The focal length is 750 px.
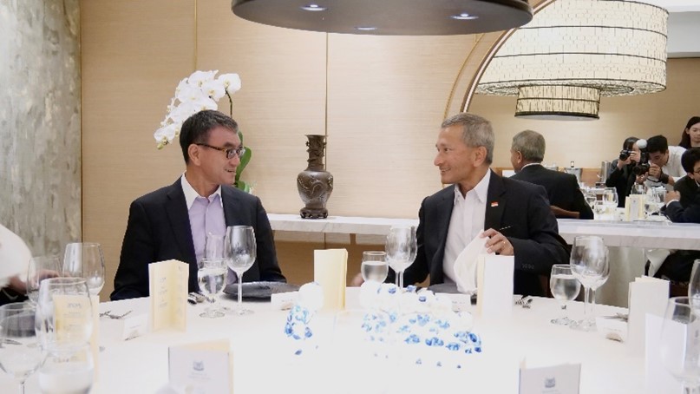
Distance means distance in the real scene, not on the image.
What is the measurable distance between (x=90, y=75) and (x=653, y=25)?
3311mm

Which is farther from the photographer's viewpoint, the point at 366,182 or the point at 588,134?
the point at 588,134

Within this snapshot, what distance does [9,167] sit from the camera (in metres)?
4.25

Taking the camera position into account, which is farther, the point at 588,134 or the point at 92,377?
the point at 588,134

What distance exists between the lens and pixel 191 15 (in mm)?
4578

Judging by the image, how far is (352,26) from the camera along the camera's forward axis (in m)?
2.14

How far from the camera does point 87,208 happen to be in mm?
4832

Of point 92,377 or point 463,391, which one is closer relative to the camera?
point 92,377

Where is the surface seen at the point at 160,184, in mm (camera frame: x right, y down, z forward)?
(-1186, -79, 4672)

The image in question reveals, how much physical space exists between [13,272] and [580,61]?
2.59 metres

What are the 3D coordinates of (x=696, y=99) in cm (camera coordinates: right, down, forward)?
(283, -80, 610)

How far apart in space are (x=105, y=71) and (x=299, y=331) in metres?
3.51

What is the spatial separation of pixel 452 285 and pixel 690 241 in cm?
198

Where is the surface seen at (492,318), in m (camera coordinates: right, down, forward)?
(0.42, 0.36, 2.18)

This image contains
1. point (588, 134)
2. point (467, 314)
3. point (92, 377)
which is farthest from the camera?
point (588, 134)

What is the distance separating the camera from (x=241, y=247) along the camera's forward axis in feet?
7.30

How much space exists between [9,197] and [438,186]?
2.44 m

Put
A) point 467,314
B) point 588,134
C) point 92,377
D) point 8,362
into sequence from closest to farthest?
point 92,377, point 8,362, point 467,314, point 588,134

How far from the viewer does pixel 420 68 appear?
14.1 ft

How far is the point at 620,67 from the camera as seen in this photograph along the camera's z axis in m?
3.48

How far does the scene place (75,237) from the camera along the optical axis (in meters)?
4.79

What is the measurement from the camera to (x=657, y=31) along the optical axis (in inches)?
138

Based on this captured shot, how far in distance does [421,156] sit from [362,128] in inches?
15.4
